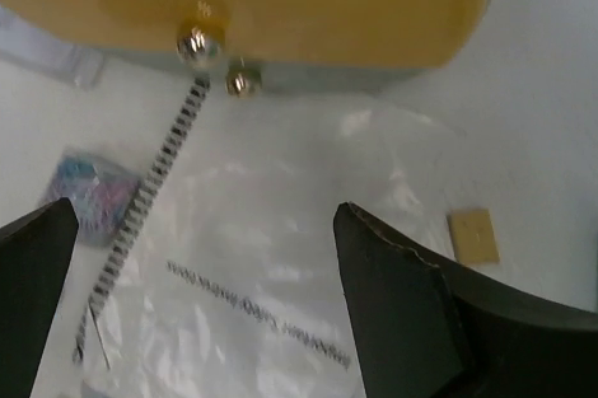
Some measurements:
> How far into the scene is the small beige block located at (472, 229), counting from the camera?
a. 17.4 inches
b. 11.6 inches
b
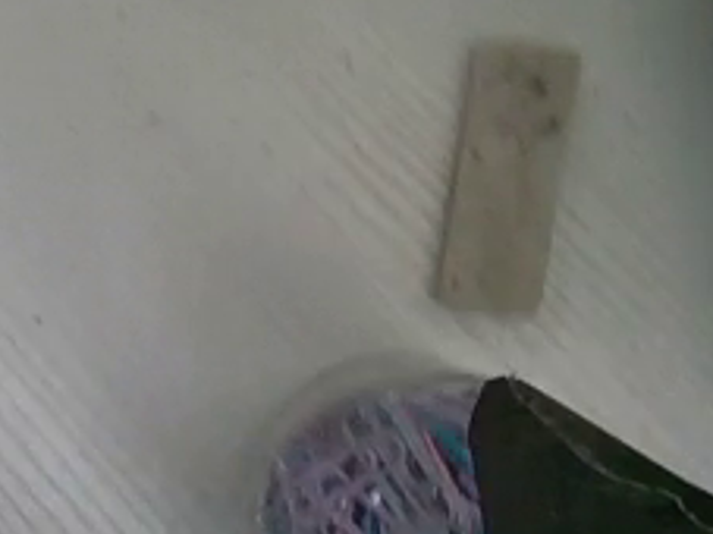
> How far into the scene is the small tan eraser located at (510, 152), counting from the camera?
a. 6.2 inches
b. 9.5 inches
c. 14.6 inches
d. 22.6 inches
b
